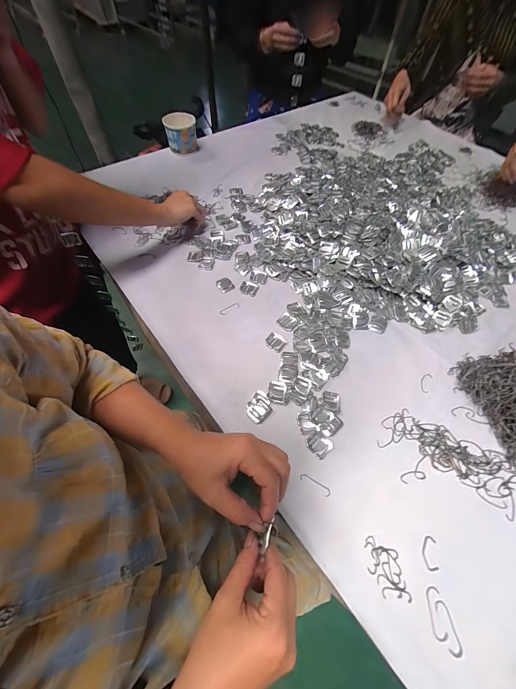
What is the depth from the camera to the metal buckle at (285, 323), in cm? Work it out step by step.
Opposite edges: (280, 316), (295, 327)
Real size across the line of sight ≈ 3.5 cm
Size in pixels = sqrt((295 - 280)^2 + (327 - 316)^2) = 19 px
Focal length ≈ 270 px
Depth = focal length * real size / size in pixels = 270 * 3.5 / 19 = 49.7 cm
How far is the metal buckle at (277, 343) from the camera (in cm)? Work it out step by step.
Opposite edges: (267, 336), (283, 349)
Real size across the line of sight ≈ 3.7 cm
Size in pixels = sqrt((283 - 267)^2 + (349 - 336)^2) = 21 px
Depth = focal length * real size / size in pixels = 270 * 3.7 / 21 = 47.6 cm
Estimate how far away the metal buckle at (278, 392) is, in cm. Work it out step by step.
Opposite edges: (277, 380), (277, 404)
Real size across the line of sight ≈ 3.8 cm
Size in pixels = 404 - 380 = 24 px
Depth = focal length * real size / size in pixels = 270 * 3.8 / 24 = 42.8 cm
